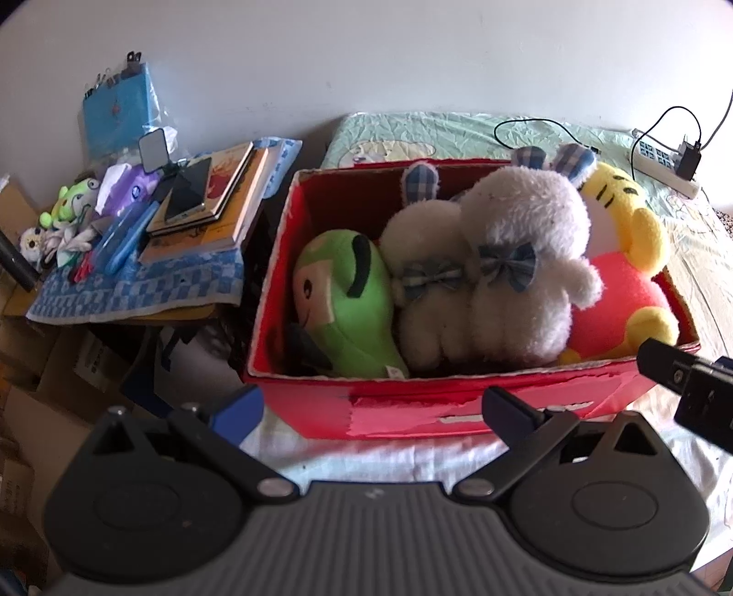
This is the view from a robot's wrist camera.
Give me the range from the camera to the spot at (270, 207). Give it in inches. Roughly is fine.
22 inches
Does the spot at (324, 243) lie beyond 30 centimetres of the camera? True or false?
false
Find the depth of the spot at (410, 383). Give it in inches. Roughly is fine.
6 inches
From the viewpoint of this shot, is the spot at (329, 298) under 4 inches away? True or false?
false
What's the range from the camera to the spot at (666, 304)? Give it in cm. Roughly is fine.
17 centimetres
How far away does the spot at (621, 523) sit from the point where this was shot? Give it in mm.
40 millimetres
